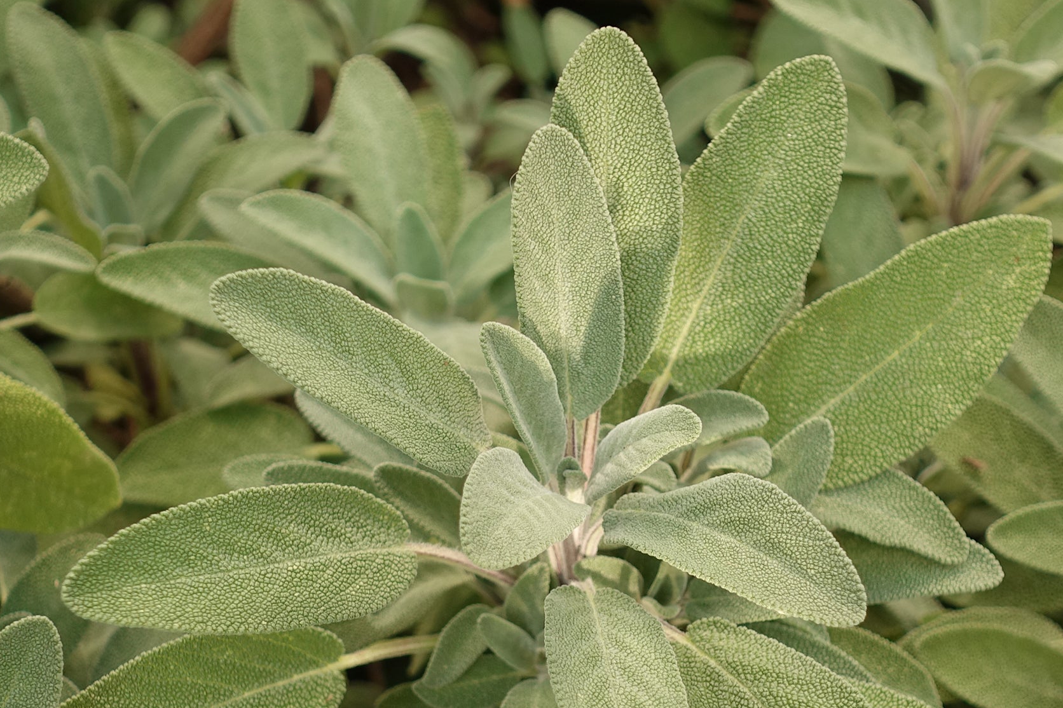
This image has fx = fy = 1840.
Operator: The green-grey leaf at (628,171) — how long is it?
A. 144 mm B. 60 mm C. 39 mm D. 93 mm
Robot: B
Operator: Please tell me the depth of the green-grey leaf at (628,171) as seen from the camera.
A. 148 mm B. 31 mm C. 325 mm D. 68 mm
Robot: C
